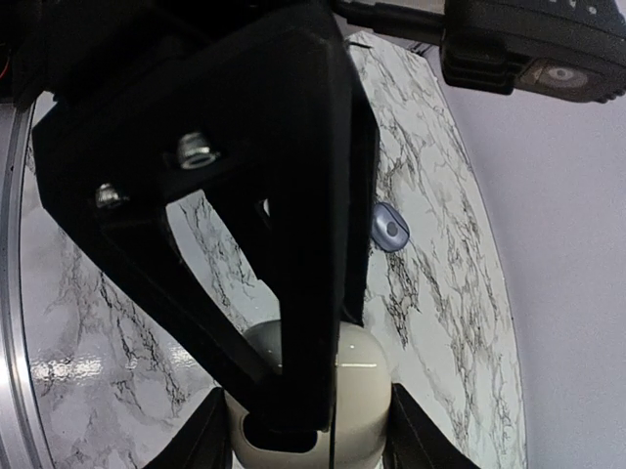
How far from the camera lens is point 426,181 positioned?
0.506 m

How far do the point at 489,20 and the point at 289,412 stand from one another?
0.092 metres

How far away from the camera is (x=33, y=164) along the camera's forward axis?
224mm

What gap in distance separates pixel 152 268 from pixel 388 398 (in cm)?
6.6

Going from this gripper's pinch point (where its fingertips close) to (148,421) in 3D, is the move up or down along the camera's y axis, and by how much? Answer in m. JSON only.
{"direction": "down", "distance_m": 0.099}

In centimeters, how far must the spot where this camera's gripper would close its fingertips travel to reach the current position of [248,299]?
21.3

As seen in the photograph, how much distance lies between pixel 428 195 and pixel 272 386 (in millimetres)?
480

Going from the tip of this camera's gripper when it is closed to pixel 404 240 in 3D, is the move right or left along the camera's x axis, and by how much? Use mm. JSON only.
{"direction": "right", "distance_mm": 119}

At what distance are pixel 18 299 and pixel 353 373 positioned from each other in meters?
0.262

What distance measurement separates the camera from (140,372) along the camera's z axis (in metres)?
0.230

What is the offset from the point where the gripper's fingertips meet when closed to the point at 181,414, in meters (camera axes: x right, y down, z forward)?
(-0.102, 0.097, 0.142)

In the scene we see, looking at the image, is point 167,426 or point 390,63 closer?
point 167,426

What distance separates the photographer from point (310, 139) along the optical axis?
4.4cm

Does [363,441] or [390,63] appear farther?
[390,63]

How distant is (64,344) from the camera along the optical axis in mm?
204

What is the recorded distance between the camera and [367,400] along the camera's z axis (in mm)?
77

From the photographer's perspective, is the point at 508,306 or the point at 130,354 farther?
the point at 508,306

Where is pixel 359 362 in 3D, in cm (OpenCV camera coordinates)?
(1.3, 3.2, 7.8)

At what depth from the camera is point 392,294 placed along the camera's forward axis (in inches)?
15.57

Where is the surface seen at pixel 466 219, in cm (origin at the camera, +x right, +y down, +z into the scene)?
(27.9, -2.3, 54.0)

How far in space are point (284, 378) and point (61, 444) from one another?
253 millimetres

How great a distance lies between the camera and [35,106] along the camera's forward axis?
23.5 centimetres

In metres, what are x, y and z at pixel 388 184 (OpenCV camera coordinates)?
(0.115, -0.066, 0.450)

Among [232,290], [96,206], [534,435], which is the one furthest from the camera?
[534,435]

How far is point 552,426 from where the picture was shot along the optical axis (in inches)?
18.63

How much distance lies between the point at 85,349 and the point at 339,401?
9.05 inches

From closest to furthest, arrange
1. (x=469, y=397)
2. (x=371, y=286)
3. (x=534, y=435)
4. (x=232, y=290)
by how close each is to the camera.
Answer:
(x=232, y=290) → (x=371, y=286) → (x=469, y=397) → (x=534, y=435)
